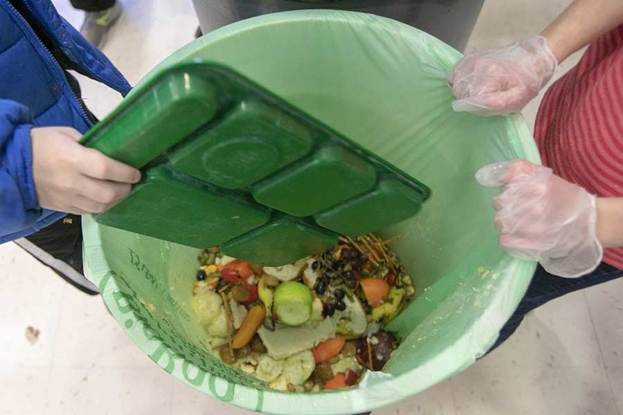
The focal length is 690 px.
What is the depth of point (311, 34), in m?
0.795
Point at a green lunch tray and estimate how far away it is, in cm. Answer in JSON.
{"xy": [244, 169], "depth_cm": 63.6}
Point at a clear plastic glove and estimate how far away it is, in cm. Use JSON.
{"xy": [544, 218], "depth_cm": 66.6}
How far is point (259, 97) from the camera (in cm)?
57.6
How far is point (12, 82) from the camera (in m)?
0.714
